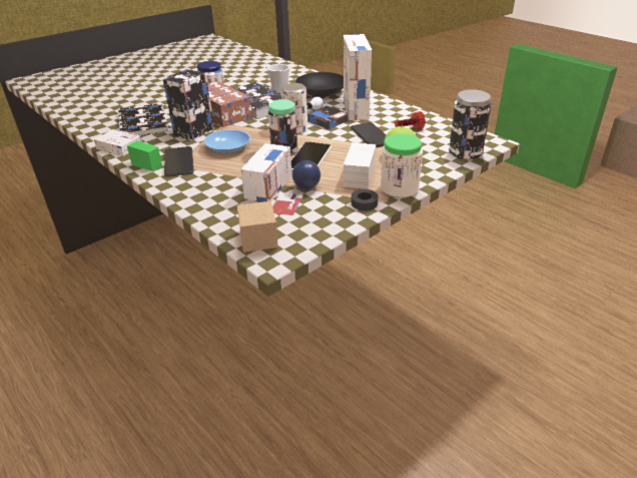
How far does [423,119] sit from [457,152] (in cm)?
17.7

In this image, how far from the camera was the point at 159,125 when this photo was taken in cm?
151.7

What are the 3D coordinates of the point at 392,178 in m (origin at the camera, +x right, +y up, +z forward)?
(0.161, 0.131, 1.175)

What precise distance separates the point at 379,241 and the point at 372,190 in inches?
45.26

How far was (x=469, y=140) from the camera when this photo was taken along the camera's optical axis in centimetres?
130.8

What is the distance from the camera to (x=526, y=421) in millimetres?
1574

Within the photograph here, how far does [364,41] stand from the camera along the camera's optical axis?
59.09 inches

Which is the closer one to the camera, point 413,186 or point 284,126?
point 413,186

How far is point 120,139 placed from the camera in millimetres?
1413

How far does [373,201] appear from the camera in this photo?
1155 mm

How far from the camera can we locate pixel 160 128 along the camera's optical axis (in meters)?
1.51

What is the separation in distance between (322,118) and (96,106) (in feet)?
2.33

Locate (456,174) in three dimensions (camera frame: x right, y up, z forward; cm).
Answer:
(32.9, 15.3, 128.2)

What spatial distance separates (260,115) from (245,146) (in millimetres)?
190

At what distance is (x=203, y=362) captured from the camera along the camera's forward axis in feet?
5.90

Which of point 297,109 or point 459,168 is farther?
point 297,109

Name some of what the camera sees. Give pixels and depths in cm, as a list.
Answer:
- box (228,104): 150.9 cm
- jar (470,124): 128.5 cm
- book (143,119): 155.4 cm

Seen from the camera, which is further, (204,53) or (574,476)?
(204,53)
